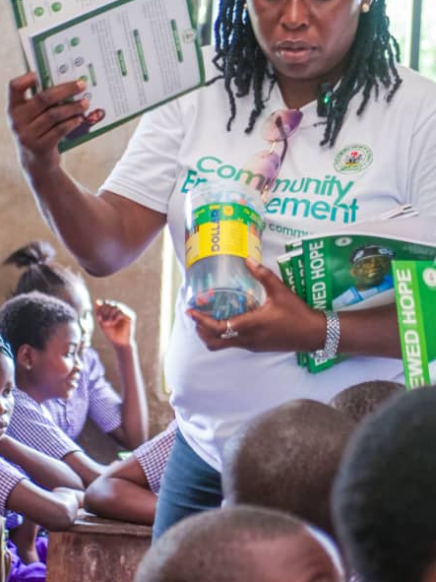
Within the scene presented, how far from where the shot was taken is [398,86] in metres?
1.90

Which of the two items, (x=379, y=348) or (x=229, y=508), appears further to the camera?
(x=379, y=348)

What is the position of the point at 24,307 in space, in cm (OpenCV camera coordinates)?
(-61, 5, 375)

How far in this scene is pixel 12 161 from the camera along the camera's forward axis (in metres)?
4.59

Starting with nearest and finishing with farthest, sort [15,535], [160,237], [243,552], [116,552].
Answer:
[243,552], [116,552], [15,535], [160,237]

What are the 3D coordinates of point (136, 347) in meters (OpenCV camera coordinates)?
(-0.31, 0.21, 4.58)

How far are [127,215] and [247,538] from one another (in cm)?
84

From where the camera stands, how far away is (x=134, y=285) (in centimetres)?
458

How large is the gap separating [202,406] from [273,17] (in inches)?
24.2

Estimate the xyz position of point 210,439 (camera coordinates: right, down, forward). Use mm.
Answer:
(-13, 231, 1882)

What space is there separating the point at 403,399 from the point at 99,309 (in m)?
3.23

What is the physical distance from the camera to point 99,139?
14.9 ft

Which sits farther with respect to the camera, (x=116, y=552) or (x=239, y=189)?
(x=116, y=552)

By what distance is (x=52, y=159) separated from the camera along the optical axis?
1.84 metres

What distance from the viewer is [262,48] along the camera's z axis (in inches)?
77.1

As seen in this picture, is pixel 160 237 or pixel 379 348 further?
pixel 160 237

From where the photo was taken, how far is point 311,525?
1.51m

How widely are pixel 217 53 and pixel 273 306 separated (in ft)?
1.89

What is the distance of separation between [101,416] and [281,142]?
8.58 ft

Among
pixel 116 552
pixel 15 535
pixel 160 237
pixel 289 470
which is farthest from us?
pixel 160 237

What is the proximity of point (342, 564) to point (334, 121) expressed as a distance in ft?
2.33

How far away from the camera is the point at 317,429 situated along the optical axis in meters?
1.61

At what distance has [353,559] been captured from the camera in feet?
3.49
